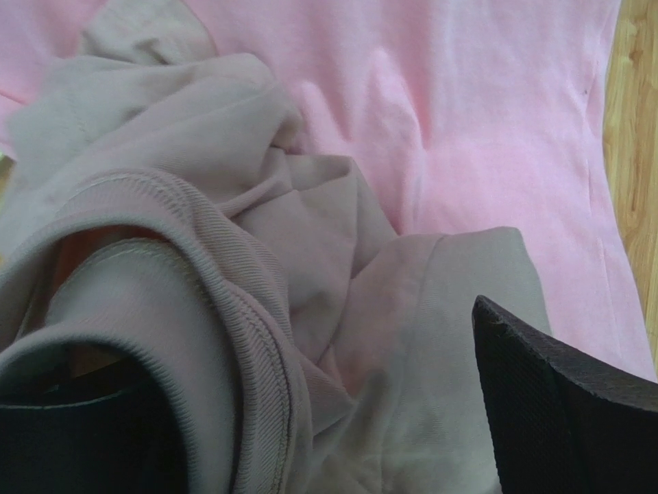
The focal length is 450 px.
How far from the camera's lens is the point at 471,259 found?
0.566 ft

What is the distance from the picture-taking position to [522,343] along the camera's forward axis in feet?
0.326

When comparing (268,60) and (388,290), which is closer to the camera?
(388,290)

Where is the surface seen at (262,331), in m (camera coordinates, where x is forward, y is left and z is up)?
(0.105, 0.015, -0.020)

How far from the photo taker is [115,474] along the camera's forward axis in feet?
0.225

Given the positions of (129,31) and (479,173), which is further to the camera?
(479,173)

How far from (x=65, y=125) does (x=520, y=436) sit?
0.191 meters

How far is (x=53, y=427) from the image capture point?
0.056m

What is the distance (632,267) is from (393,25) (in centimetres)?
18.7

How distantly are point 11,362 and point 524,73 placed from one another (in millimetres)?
247

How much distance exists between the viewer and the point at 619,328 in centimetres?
22.7

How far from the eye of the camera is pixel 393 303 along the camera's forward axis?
0.565 ft

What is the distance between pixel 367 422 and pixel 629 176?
0.218 meters

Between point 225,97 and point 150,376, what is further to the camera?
point 225,97

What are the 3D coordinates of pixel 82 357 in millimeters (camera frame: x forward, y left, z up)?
(89, 47, -21)

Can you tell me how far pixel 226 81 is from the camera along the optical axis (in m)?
0.190

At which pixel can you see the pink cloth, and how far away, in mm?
[479,92], 236 mm

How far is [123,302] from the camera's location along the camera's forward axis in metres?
0.090
